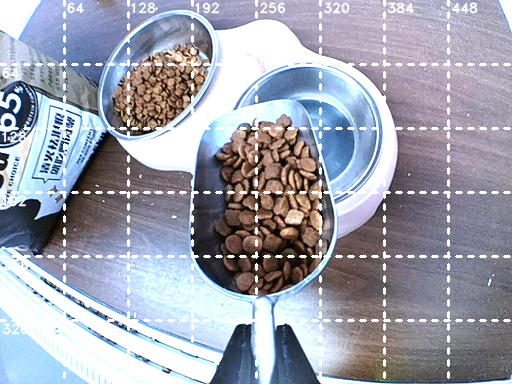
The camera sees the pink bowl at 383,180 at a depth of eighteen centimetres.
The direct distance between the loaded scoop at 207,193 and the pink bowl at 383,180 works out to twelve centimetres.
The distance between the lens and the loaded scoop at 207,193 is twelve centimetres.
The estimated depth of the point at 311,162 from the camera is thirteen centimetres.
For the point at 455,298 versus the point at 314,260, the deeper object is the point at 455,298.
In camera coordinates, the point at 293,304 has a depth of twenty-two centimetres.
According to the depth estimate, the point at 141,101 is twenty-four centimetres from the camera.
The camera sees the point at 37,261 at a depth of thirty centimetres.
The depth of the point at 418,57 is twenty-three centimetres.
